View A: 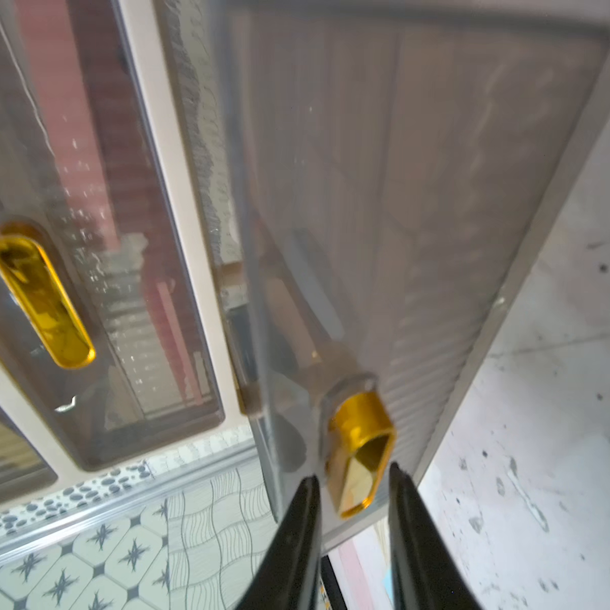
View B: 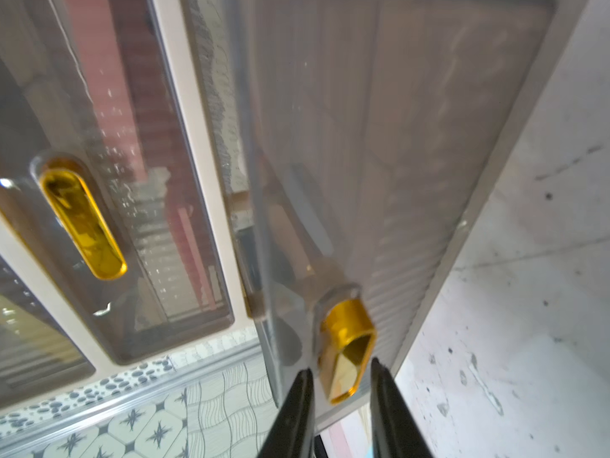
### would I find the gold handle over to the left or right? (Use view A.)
Left

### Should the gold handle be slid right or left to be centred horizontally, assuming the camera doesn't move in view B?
Right

